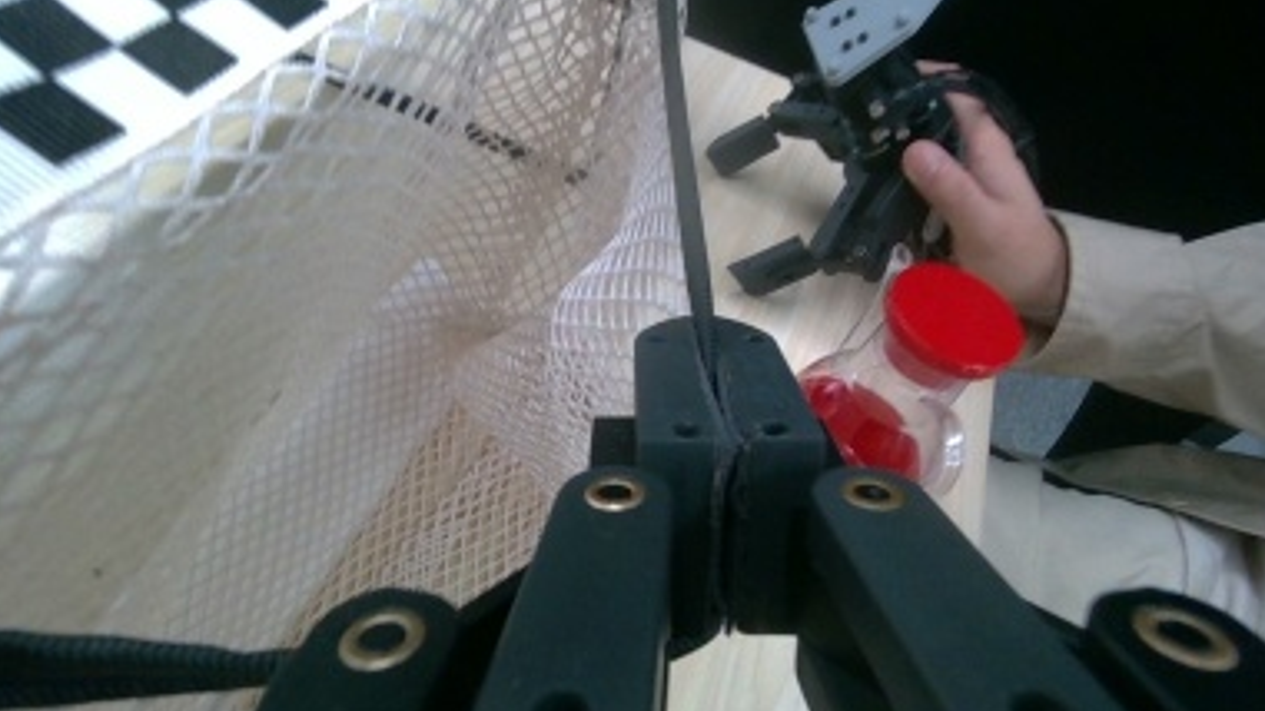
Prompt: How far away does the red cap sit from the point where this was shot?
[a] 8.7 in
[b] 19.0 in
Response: a

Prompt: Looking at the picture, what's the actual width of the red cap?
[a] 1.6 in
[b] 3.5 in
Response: a

